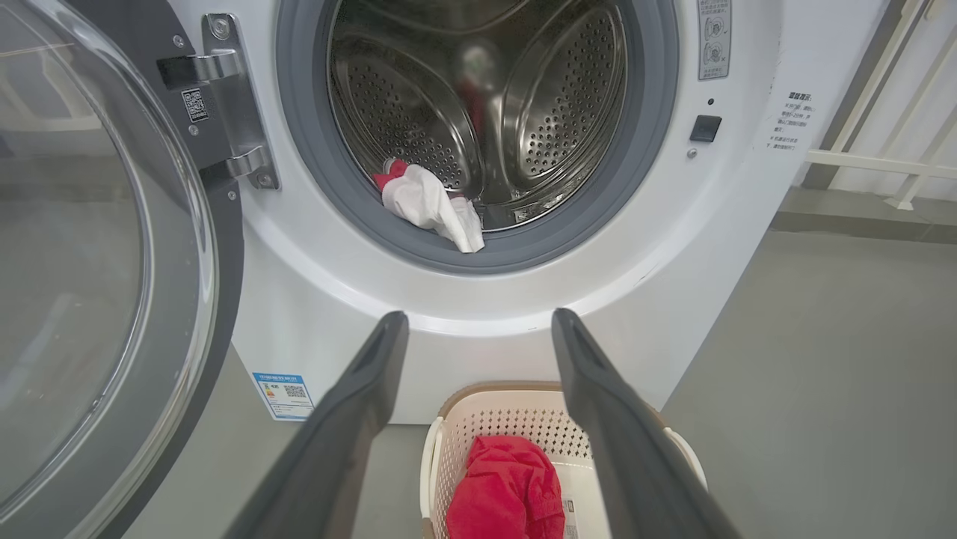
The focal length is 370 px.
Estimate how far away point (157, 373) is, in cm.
21.6
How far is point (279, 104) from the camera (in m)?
0.309
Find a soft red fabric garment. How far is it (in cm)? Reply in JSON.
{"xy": [506, 500], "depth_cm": 43.3}
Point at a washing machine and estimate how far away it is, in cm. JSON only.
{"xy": [616, 117], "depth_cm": 34.1}
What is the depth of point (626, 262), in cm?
40.3
